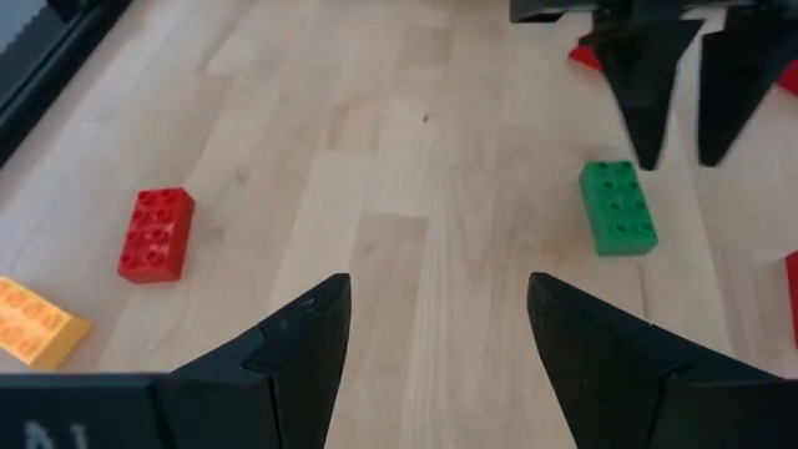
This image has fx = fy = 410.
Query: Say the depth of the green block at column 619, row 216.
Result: 26.1 centimeters.
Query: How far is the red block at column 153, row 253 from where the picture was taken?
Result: 26.2 centimeters.
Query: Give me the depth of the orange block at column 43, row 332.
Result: 24.0 centimeters.
